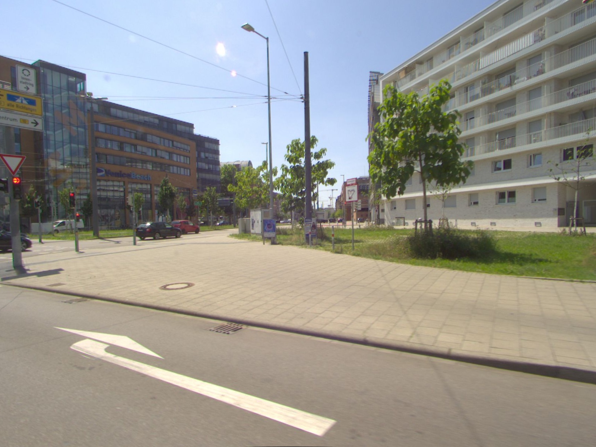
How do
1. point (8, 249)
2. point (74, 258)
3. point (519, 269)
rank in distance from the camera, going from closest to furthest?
point (519, 269) < point (74, 258) < point (8, 249)

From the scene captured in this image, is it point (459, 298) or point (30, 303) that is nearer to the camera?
point (459, 298)

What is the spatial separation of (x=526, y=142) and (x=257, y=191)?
979 inches

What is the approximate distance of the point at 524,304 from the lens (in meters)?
6.09

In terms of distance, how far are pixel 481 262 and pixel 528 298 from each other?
453 cm

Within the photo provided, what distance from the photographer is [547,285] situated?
7.29 metres

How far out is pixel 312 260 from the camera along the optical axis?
38.2ft

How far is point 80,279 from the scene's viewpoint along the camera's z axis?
9.60 meters

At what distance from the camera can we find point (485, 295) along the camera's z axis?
6.64 m

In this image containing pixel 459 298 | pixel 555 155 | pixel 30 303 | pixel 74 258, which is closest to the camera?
pixel 459 298

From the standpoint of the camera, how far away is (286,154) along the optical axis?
2101 cm

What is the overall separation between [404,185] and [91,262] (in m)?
11.3

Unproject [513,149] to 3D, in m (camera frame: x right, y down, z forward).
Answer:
(20.03, -6.60, 34.69)

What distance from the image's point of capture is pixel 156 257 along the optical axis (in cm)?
1380

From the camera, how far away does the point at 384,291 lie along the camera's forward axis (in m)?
7.14

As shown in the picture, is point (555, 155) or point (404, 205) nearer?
point (555, 155)

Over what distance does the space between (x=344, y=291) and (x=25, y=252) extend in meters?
19.6

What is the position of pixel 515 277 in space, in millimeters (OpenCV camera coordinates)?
(4794, 1145, 8191)

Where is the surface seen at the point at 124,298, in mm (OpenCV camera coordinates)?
(-3491, 1458, 7245)

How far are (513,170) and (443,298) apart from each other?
34.4m

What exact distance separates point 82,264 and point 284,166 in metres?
11.6

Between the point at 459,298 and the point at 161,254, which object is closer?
the point at 459,298

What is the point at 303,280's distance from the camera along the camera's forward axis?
8531 millimetres
